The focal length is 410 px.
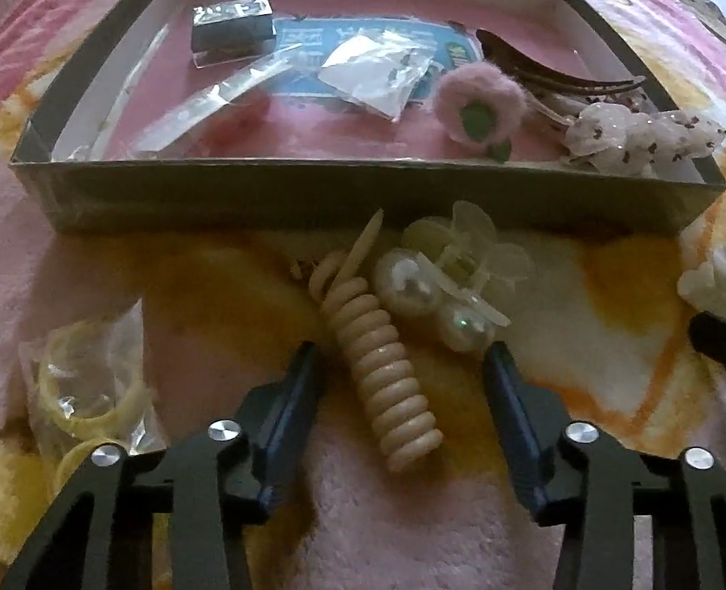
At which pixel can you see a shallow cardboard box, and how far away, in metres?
(335, 200), 0.124 metres

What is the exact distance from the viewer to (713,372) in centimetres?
13.0

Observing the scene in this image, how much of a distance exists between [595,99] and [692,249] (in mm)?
95

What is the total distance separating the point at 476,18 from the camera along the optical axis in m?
0.233

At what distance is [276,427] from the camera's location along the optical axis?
0.283 feet

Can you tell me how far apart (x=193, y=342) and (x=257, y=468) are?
58 millimetres

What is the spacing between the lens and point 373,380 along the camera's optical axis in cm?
11.0

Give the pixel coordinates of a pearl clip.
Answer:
(435, 307)

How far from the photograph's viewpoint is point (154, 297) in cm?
12.5

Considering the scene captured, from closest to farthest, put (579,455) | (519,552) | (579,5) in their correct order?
1. (579,455)
2. (519,552)
3. (579,5)

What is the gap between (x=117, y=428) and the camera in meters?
0.096

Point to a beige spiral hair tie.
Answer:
[385,364]

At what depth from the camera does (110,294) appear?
0.404ft

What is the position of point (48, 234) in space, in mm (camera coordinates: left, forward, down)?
(128, 130, -20)

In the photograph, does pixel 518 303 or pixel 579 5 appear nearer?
pixel 518 303

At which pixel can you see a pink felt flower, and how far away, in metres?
[479,110], 0.142 metres

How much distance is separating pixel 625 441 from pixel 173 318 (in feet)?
0.511

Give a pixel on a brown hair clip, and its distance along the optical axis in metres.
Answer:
[522, 65], 0.170 metres

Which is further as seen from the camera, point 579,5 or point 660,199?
point 579,5

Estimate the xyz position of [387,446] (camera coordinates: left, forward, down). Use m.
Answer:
(-0.006, 0.104, 0.040)

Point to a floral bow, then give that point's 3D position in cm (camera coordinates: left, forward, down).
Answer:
[643, 136], at (-10.7, 12.3, -5.9)

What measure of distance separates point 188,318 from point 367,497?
76mm

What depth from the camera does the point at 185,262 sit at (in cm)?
13.2
